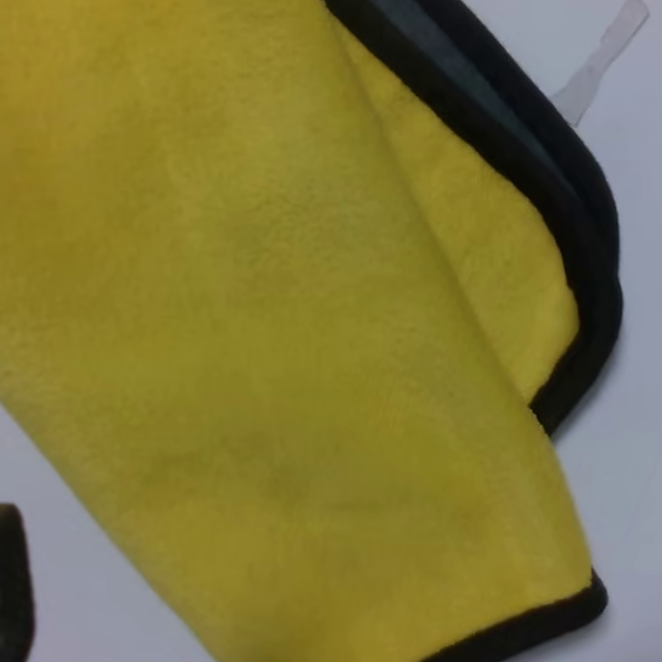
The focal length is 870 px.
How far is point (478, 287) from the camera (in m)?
0.226
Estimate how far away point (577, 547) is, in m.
0.221
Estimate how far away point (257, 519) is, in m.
0.213
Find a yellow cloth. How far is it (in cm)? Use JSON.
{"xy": [150, 207], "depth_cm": 21.1}
